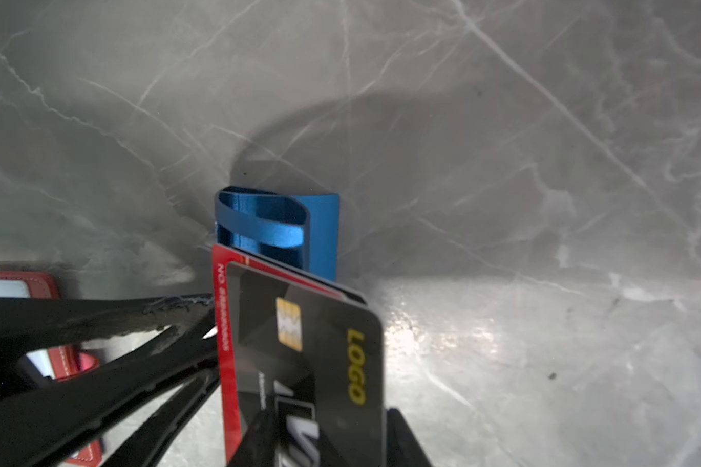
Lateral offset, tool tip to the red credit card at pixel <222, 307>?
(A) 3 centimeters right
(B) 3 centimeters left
(B)
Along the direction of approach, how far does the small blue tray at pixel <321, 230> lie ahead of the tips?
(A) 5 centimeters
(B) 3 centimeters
(A)
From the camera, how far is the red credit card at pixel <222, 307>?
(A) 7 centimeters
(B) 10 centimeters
(B)
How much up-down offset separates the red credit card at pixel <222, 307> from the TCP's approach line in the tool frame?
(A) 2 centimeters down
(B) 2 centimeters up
(B)
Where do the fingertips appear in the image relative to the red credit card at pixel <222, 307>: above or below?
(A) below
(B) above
(A)
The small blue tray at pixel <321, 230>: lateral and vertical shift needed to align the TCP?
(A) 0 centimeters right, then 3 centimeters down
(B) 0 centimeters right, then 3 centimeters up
(B)
